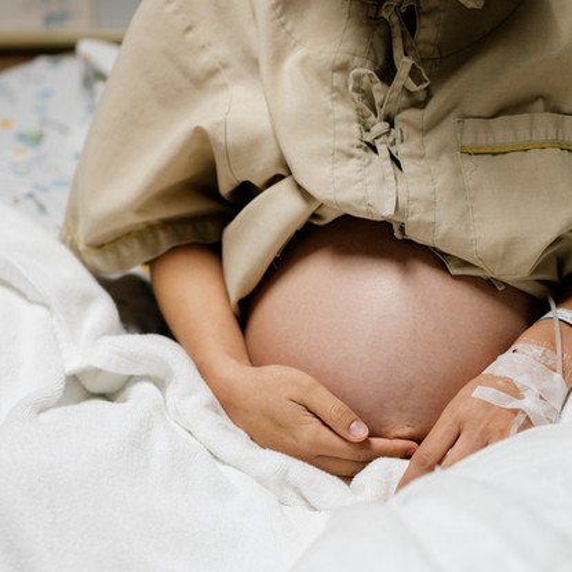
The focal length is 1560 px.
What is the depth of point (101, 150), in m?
1.502
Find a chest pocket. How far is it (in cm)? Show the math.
Pixel: (529, 192)
Edge pixels: (525, 115), (535, 279)
Size in the image = sqrt((535 - 525)**2 + (279 - 115)**2) = 164 px
True size ~ 14.9 cm
Distance = focal length * true size / size in the image = 1560 * 14.9 / 164 = 141.7 cm
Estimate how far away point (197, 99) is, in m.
1.478
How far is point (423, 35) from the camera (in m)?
1.396
